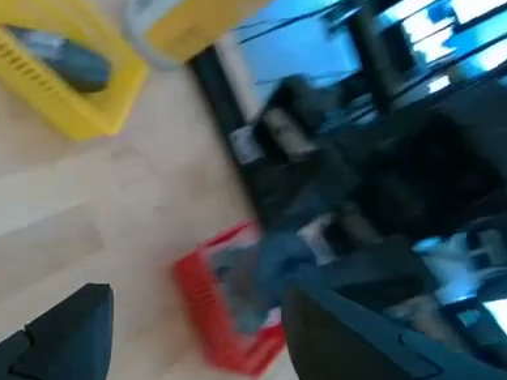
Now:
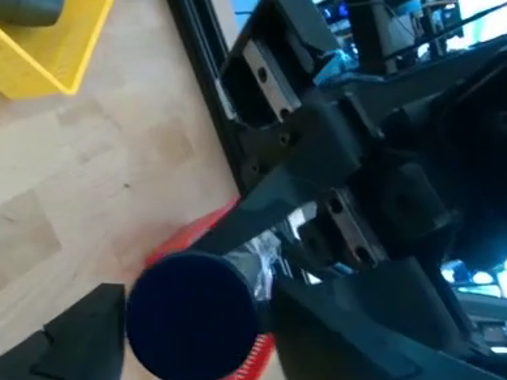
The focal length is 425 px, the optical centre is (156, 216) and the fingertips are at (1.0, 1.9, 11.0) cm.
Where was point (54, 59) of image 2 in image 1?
[102, 113]
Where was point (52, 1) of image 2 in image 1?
[102, 75]
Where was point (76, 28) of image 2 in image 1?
[118, 91]
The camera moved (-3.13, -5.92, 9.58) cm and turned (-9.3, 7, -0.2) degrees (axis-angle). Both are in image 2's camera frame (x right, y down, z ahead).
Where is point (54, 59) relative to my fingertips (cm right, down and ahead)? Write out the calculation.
Match in image 1: (102, 113)
Lens distortion: small
Without the rotation = (102, 113) rotated by (9.3, -7, 0.2) degrees = (44, 32)
Disparity in y = 32 - 59 = -27 px
Pixels from centre = 32 - 216 = -184 px
Depth = (focal length · move down - pixels from centre · move ahead) / disparity = (425 · (-5.92) - (-184) · 9.58) / (-27) = (-2516 - (-1762.72)) / (-27) = -753.28 / (-27) = 27.9 cm
Right of the camera = (x - centre x) · depth / focal length = (54 - 156) · 27.9 / 425 = -6.7 cm
Down from the camera = (y - centre y) · depth / focal length = (59 - 216) · 27.9 / 425 = -10.3 cm
From the fingertips = (right, down, depth) - fingertips = (-6.7, -10.3, 27.9) - (1.0, 1.9, 11.0) = (-7.7, -12.2, 16.9) cm
Between the fingers? no
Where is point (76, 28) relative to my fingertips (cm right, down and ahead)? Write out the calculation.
Match in image 1: (118, 91)
Lens distortion: small, but the shift is too small to rely on once the turn is undone
Estimated depth ≈ 29.6 cm
Right of the camera = (x - centre x) · depth / focal length = (76 - 156) · 29.6 / 425 = -5.6 cm
Down from the camera = (y - centre y) · depth / focal length = (28 - 216) · 29.6 / 425 = -13.1 cm
From the fingertips = (right, down, depth) - fingertips = (-5.6, -13.1, 29.6) - (1.0, 1.9, 11.0) = (-6.6, -15.0, 18.6) cm
Between the fingers? no
